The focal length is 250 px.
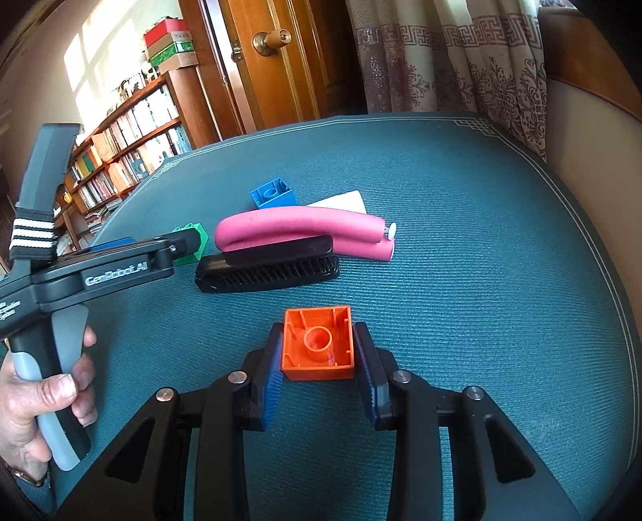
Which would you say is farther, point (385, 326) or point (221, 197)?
point (221, 197)

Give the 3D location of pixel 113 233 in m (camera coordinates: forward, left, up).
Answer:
(0.321, 0.358, 0.061)

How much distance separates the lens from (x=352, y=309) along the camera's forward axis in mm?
136

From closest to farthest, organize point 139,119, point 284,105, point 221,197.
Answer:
point 221,197 → point 284,105 → point 139,119

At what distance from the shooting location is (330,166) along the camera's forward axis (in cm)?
26.1

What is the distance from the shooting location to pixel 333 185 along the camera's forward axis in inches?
9.09

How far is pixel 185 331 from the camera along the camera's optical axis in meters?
0.151

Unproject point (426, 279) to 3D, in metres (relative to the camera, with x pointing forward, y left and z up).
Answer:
(0.137, -0.066, -0.007)

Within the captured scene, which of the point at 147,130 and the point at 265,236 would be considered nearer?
the point at 265,236

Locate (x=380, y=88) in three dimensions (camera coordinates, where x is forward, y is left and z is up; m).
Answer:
(0.482, -0.159, 0.447)

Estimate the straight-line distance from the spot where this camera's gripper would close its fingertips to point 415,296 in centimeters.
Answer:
5.9

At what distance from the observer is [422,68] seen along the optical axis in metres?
0.341

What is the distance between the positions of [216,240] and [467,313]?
15.8cm

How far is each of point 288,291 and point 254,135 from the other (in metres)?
0.415

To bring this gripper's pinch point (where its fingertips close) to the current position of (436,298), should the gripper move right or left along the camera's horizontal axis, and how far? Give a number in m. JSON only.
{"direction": "right", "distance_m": 0.067}

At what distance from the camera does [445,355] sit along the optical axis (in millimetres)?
105

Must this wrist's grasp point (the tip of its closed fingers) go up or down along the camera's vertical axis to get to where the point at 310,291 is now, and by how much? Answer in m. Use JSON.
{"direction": "up", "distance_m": 0.021}

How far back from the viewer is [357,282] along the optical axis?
5.84 inches

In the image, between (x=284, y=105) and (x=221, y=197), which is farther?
(x=284, y=105)

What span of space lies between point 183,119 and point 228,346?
1.214 meters

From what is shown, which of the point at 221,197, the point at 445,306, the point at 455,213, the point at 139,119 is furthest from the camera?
the point at 139,119

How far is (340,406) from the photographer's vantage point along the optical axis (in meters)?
0.102

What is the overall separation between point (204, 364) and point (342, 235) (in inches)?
4.51

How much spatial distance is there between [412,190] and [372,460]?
0.667 ft

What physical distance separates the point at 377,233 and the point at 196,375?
0.137 metres

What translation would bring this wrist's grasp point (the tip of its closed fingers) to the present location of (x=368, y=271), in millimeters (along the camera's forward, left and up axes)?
(23, -31, 34)

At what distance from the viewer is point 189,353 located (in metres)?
0.138
